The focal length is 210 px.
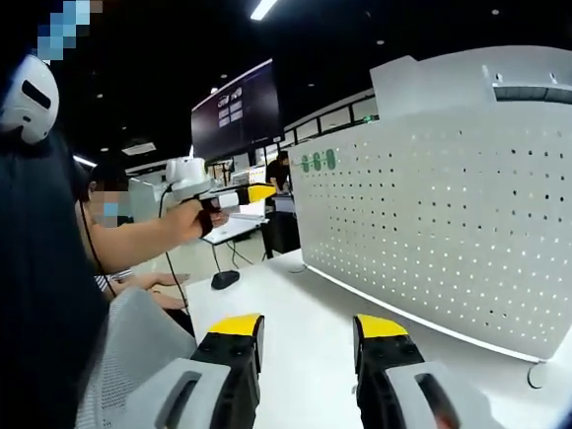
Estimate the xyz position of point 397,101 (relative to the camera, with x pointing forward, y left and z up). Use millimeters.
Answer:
(2324, -1542, 1631)

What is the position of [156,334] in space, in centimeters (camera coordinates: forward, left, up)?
(27.3, 23.8, -21.0)

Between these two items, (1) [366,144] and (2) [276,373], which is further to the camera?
(1) [366,144]

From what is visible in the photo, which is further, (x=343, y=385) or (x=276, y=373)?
(x=276, y=373)

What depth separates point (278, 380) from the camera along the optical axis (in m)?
0.249

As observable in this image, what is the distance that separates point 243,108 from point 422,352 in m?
0.939

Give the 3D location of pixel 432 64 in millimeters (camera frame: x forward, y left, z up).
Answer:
(1698, -1870, 2032)

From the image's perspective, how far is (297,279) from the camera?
583 millimetres

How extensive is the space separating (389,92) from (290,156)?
9.242 feet

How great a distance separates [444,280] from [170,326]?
50.3 cm

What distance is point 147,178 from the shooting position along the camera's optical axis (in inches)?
183.56

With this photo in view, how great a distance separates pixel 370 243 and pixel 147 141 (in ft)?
17.304

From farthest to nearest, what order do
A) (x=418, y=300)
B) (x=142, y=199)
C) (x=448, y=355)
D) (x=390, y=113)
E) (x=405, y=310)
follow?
(x=142, y=199), (x=390, y=113), (x=405, y=310), (x=418, y=300), (x=448, y=355)

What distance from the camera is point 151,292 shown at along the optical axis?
67.6 cm

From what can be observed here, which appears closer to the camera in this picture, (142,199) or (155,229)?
(155,229)

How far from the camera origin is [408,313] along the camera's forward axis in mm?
321

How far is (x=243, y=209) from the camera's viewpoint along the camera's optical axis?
39.79 inches

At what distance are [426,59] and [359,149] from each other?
2.962 meters

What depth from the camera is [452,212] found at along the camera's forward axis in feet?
0.745

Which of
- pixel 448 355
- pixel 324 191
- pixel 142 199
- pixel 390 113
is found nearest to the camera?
pixel 448 355

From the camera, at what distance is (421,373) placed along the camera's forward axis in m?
0.042

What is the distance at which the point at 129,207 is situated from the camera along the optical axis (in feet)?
15.062

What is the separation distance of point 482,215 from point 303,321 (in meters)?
0.381
